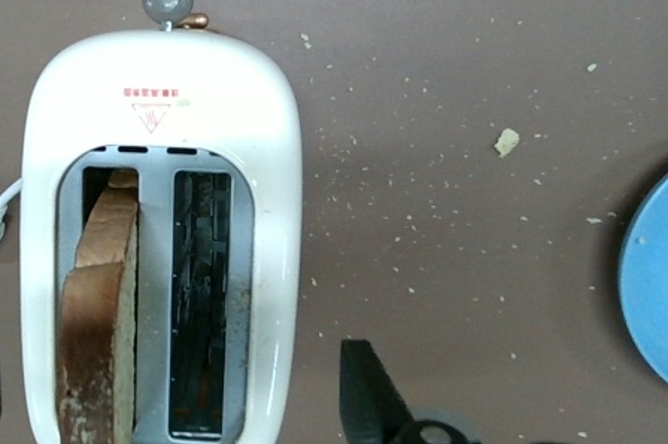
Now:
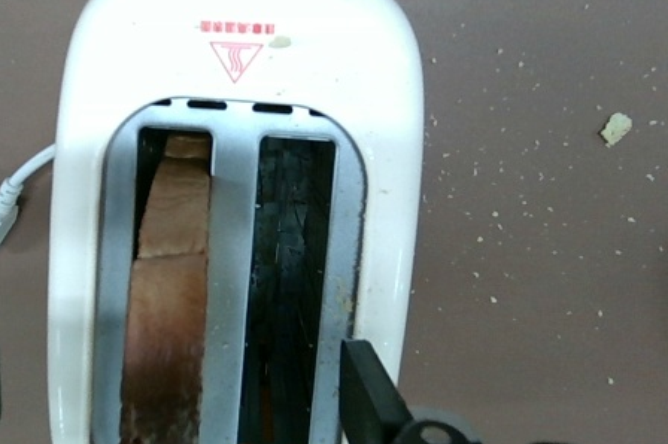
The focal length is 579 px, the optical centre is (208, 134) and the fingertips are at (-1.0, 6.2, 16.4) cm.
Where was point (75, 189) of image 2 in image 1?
[36, 215]
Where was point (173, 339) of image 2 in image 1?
[92, 323]
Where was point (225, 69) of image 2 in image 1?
[144, 123]
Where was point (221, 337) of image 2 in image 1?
[152, 325]
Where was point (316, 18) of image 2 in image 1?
[210, 83]
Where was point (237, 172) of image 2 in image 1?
[158, 199]
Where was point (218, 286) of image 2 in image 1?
[148, 286]
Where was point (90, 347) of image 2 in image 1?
[52, 336]
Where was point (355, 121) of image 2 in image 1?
[243, 159]
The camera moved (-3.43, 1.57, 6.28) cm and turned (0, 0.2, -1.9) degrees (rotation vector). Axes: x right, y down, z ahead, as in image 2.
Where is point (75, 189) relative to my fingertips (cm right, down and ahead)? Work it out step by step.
Match in image 1: (36, 215)
Lens distortion: small
Corrected for the turn = (36, 215) rotated by (0, -0.2, 1.9) degrees = (31, 209)
Shift in x = 31 - 75 = -44 px
Pixels from centre = 31 - 208 = -177 px
Depth = (focal length * move right - pixels from centre * move ahead) / shift = (579 * (-3.43) - (-177) * 6.28) / (-44) = (-1985.97 - (-1111.56)) / (-44) = -874.41 / (-44) = 19.9 cm
Right of the camera = (x - centre x) * depth / focal length = (75 - 208) * 19.9 / 579 = -4.6 cm
Down from the camera = (y - centre y) * depth / focal length = (189 - 134) * 19.9 / 579 = 1.9 cm
From the fingertips = (right, down, depth) - fingertips = (-4.6, 1.9, 19.9) - (-1.0, 6.2, 16.4) = (-3.6, -4.3, 3.5) cm
If I closed now, would that point be between the fingertips? no
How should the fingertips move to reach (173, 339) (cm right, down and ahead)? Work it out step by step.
Match in image 1: (92, 323)
Lens distortion: small
Corrected for the turn = (92, 323) rotated by (0, -0.2, 1.9) degrees = (84, 319)
Shift in x = 84 - 173 = -89 px
Pixels from centre = 84 - 208 = -124 px
Depth = (focal length * move right - pixels from centre * move ahead) / shift = (579 * (-3.43) - (-124) * 6.28) / (-89) = (-1985.97 - (-778.72)) / (-89) = -1207.25 / (-89) = 13.6 cm
Right of the camera = (x - centre x) * depth / focal length = (173 - 208) * 13.6 / 579 = -0.8 cm
Down from the camera = (y - centre y) * depth / focal length = (339 - 134) * 13.6 / 579 = 4.8 cm
From the fingertips = (right, down, depth) - fingertips = (-0.8, 4.8, 13.6) - (-1.0, 6.2, 16.4) = (0.2, -1.4, -2.8) cm
If I closed now, would that point be between the fingertips? maybe
